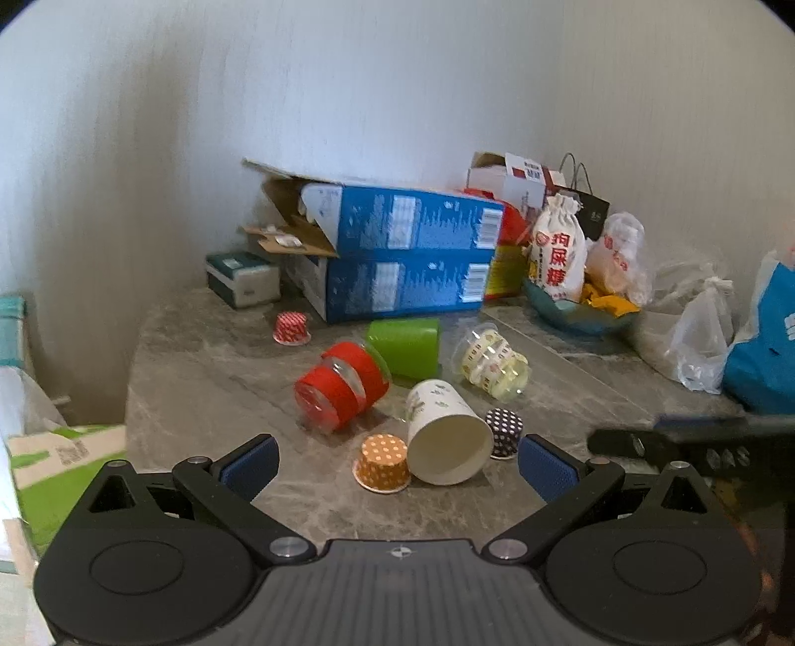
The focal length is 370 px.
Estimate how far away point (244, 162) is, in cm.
57.9
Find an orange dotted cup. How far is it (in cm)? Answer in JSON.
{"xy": [379, 467], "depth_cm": 27.7}
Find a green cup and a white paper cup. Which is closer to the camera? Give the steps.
Green cup: pixel (407, 344), depth ≈ 40.6 cm
White paper cup: pixel (451, 443), depth ≈ 28.1 cm
Comparison: 28.1 < 40.6
Closer: white paper cup
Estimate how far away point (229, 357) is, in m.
0.431
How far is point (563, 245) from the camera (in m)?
0.571
